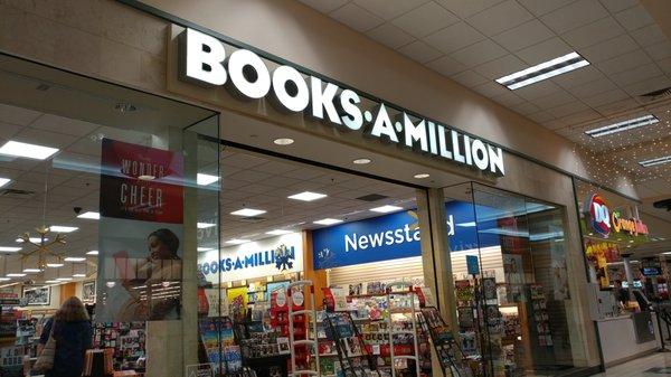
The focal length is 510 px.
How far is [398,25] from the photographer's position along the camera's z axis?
568cm

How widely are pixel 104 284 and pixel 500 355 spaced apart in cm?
556

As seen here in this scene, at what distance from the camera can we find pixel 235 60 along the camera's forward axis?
164 inches

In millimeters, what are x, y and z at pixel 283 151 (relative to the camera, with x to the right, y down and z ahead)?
(-558, -396, 5516)

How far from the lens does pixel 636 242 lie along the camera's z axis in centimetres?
1302

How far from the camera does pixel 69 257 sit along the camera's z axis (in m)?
9.91

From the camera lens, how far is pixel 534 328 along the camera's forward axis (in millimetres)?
8281

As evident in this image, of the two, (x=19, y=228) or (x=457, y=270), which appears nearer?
(x=19, y=228)

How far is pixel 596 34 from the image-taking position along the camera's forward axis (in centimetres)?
620

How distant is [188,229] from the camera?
158 inches

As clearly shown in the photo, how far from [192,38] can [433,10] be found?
2.74 m

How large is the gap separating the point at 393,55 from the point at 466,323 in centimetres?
436

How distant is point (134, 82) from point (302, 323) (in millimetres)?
9633

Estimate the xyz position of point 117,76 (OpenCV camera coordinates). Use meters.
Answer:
(-1.48, -0.76, 3.49)

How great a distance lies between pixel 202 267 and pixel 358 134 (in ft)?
7.05

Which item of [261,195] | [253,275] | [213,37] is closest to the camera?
[213,37]

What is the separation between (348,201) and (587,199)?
15.7 feet

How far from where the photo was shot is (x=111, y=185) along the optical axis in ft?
11.9

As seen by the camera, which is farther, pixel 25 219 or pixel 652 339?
pixel 652 339

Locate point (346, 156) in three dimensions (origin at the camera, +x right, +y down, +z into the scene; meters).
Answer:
(0.12, -0.36, 5.71)

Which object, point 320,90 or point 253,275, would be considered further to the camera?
point 253,275

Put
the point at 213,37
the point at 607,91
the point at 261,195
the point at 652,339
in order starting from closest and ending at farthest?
the point at 213,37
the point at 607,91
the point at 261,195
the point at 652,339

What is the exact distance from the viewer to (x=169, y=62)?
3.80 metres
